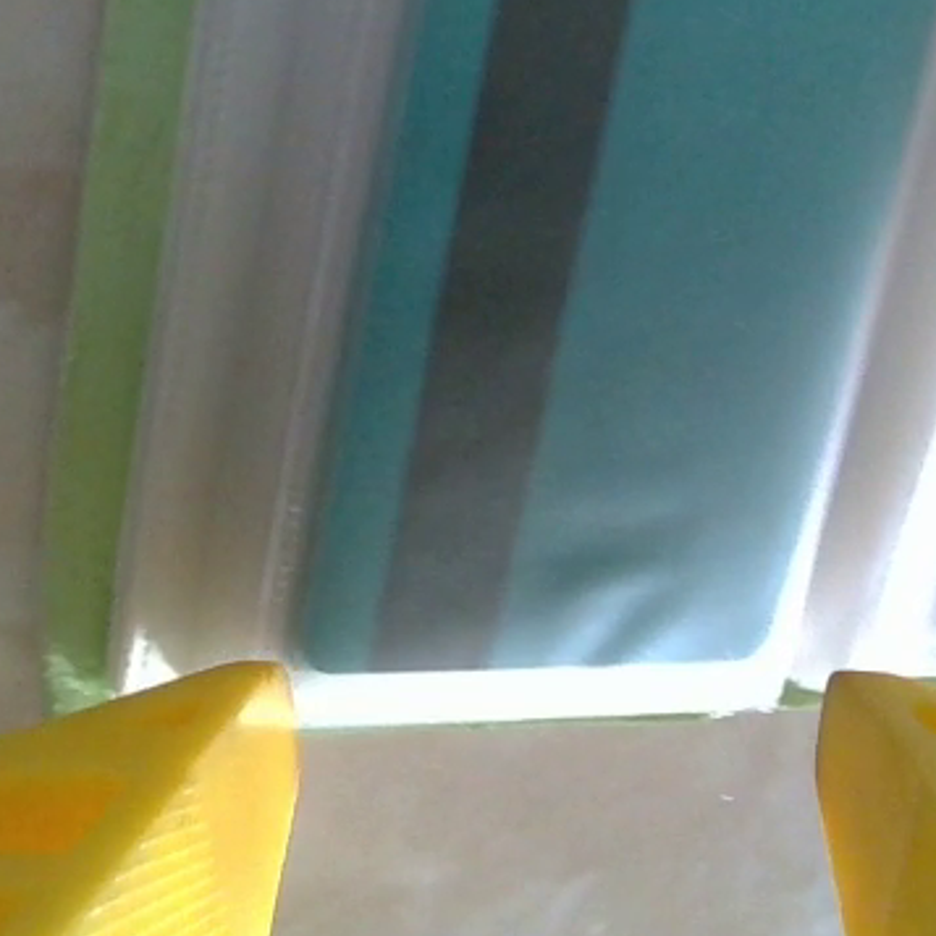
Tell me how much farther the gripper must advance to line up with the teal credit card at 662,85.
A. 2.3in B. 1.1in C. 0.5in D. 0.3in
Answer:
B. 1.1in
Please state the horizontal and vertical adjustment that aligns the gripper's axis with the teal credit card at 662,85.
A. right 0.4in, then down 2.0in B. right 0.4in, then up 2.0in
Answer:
B. right 0.4in, then up 2.0in
